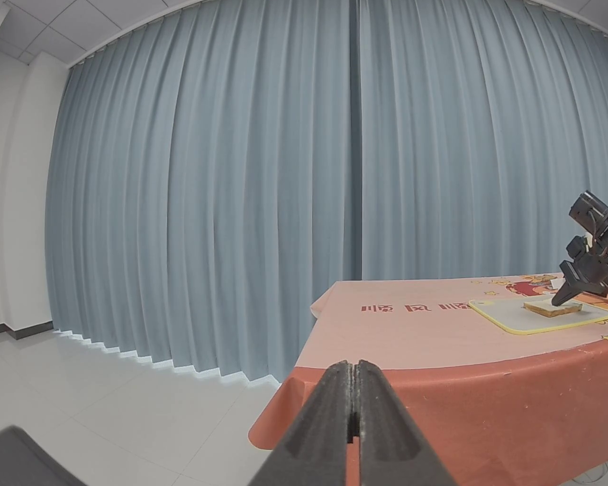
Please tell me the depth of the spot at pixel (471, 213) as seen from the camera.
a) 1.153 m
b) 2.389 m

a

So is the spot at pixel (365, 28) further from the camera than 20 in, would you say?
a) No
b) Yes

b

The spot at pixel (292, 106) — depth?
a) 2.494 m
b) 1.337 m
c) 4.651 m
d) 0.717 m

b

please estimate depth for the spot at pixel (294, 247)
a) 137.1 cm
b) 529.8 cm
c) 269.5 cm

a

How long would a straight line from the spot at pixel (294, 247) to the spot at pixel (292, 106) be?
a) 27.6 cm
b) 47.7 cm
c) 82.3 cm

c

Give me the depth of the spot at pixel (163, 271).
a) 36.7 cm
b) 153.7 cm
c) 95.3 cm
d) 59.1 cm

b

